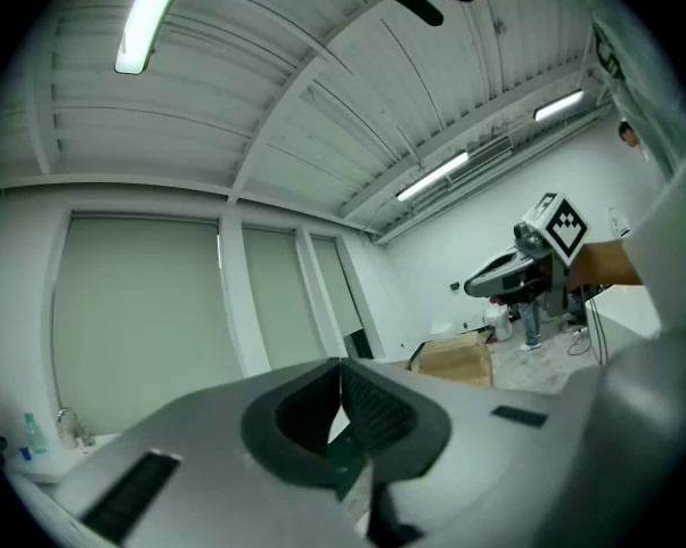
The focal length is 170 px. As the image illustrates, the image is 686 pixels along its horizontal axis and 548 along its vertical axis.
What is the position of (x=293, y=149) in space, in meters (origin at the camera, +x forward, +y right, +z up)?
(1.485, -0.500, 1.259)

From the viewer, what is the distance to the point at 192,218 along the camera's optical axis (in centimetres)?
135.1

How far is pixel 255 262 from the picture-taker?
175.4cm

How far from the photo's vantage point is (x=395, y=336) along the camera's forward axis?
109.44 inches

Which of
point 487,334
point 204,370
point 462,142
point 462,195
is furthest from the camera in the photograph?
point 462,195

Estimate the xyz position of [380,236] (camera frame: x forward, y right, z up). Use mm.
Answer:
(3751, 827, 843)

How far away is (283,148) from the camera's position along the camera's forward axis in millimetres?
1433

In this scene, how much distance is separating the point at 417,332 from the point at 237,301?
134.80 inches

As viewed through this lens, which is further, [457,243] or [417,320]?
[417,320]

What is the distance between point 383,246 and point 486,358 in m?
3.182

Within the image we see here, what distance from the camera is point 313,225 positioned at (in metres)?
2.434

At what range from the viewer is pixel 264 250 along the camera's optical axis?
6.233ft

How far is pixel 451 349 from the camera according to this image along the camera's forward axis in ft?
4.062

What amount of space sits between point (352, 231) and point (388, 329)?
6.123 feet

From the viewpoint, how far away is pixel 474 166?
2.226m

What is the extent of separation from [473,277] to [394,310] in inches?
120.29

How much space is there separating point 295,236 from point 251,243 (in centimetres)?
66.5

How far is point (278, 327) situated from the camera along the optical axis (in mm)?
1653

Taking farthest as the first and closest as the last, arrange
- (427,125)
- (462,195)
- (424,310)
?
(424,310), (462,195), (427,125)

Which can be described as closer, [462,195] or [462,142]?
[462,142]

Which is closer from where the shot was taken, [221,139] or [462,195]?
[221,139]

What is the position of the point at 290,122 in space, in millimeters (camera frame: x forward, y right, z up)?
(1203, -470, 1351)

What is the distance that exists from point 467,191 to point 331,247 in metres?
2.650
